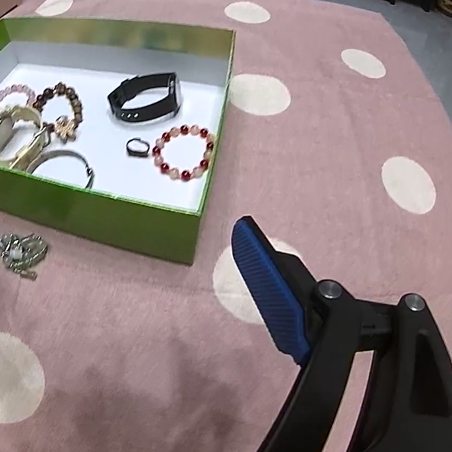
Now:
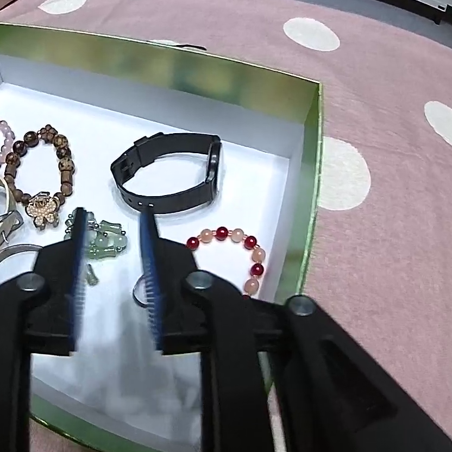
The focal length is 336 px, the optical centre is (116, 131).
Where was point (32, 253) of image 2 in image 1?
[61, 155]
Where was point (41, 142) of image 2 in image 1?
[56, 94]
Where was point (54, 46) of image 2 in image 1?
[61, 29]
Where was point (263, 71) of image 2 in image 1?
[196, 27]
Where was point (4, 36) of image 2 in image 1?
[21, 27]
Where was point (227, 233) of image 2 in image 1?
[188, 129]
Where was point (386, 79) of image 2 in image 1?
[307, 37]
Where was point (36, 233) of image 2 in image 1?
[61, 144]
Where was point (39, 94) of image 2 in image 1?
[48, 67]
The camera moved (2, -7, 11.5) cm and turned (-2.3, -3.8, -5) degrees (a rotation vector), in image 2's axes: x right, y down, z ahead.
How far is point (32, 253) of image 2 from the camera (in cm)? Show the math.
Match in image 1: (61, 155)
Lens distortion: too large to triangulate
Depth ≈ 19.8 cm
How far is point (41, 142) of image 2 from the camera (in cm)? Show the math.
Match in image 1: (56, 94)
Lens distortion: small
With the camera's turn undone = (56, 94) rotated by (2.3, 3.8, 5) degrees = (82, 77)
Shift in y = 77 - 142 = -65 px
Pixels from centre = 77 - 131 = -54 px
Depth = (focal length × move down - pixels from centre × move ahead) / shift = (336 × (-7) - (-54) × 11.5) / (-65) = (-2352 - (-621)) / (-65) = -1731 / (-65) = 26.6 cm
